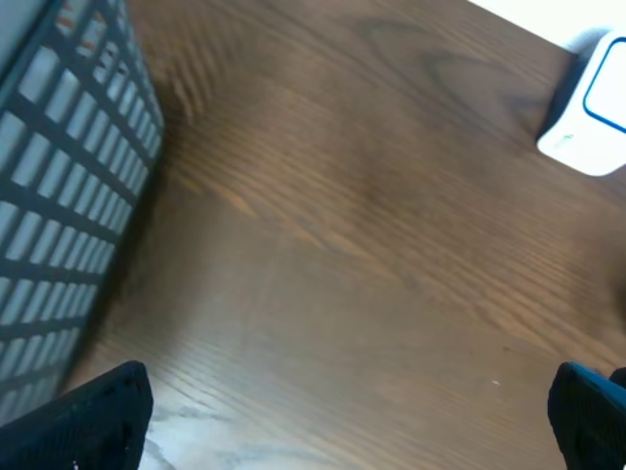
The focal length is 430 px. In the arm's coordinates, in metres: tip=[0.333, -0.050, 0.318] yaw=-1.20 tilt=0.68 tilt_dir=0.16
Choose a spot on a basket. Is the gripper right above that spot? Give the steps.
Basket: pixel (34, 196)
Going straight down, the gripper lands at: (290, 337)
Error right in the picture ~ -0.143 m
Error up in the picture ~ 0.076 m
Picture right, in the arm's axes = (cos(yaw), sin(yaw)) = (cos(-1.20), sin(-1.20)) = (0.362, -0.932)
Picture up, in the arm's axes = (-sin(yaw), cos(yaw)) = (0.932, 0.362)
Move = error right * picture right + error up * picture up = -0.143 * (0.362, -0.932) + 0.076 * (0.932, 0.362) = (0.019, 0.161) m
New position = tip + move = (0.333, -0.050) + (0.019, 0.161) = (0.352, 0.111) m
Length of the move = sqrt(0.019**2 + 0.161**2) = 0.162 m
Lined up (within 0.02 m)? 0.162 >= 0.02, so no
